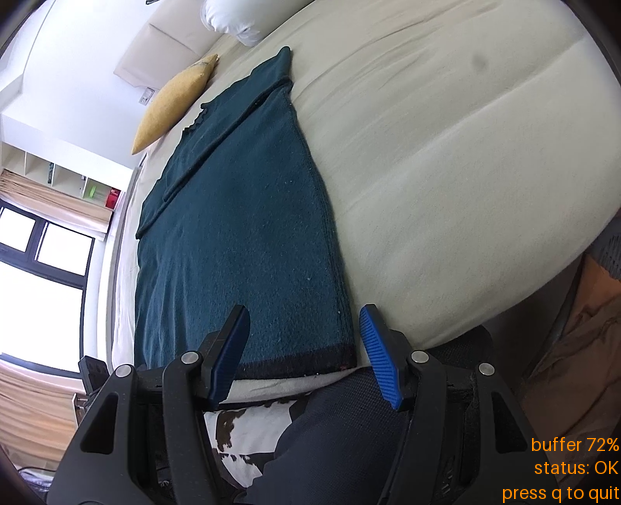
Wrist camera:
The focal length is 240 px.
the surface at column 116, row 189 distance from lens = 208.2 cm
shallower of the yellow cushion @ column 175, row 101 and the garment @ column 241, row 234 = The garment
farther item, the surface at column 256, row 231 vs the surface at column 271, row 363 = The surface at column 256, row 231
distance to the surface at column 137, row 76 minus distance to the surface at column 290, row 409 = 111.2 cm
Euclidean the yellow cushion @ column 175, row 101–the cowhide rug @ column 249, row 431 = 101.4 cm
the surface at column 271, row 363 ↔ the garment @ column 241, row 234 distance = 14.1 cm
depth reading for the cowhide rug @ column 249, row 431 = 27.3 cm
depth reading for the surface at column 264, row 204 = 24.3 cm
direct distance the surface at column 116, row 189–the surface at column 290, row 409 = 295.3 cm
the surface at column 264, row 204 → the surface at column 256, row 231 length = 2.9 cm
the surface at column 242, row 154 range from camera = 30.5 cm
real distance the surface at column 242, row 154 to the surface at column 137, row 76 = 231.9 cm
